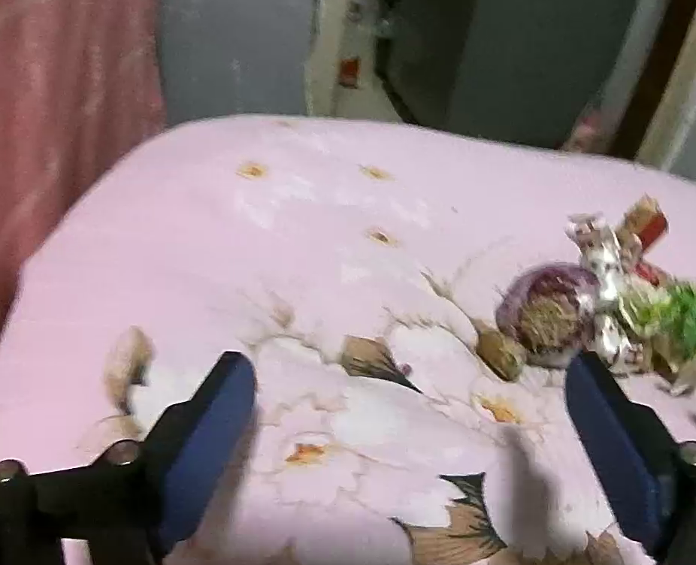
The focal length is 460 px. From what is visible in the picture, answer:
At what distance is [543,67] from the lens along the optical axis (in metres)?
0.98

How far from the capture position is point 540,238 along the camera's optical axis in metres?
0.23

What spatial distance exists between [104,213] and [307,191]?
0.10 meters

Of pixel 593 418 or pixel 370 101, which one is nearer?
pixel 593 418

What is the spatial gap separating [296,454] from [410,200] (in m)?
0.15

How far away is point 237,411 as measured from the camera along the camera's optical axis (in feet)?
0.34

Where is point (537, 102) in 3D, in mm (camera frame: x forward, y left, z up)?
(1056, -488, 464)

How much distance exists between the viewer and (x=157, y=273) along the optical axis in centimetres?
17.7

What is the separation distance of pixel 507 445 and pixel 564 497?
0.03 meters

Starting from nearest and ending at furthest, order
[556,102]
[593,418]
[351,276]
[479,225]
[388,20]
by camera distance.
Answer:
[593,418]
[351,276]
[479,225]
[556,102]
[388,20]

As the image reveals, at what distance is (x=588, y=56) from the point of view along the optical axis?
963mm

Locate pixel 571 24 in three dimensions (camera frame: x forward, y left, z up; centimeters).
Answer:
(89.1, -53.2, 62.2)

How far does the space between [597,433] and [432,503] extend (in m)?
0.06

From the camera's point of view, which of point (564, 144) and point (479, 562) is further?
point (564, 144)

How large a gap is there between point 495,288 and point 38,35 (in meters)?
0.29

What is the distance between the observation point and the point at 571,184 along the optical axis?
265 mm

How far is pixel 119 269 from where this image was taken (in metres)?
0.18

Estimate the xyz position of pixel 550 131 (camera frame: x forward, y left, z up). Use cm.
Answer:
(113.1, -55.4, 41.1)

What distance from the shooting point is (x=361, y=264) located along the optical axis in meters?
0.20

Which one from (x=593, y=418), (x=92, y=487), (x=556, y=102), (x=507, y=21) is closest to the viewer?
(x=92, y=487)

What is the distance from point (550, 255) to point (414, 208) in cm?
7.4

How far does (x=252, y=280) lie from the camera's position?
0.18 meters

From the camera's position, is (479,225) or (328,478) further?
(479,225)
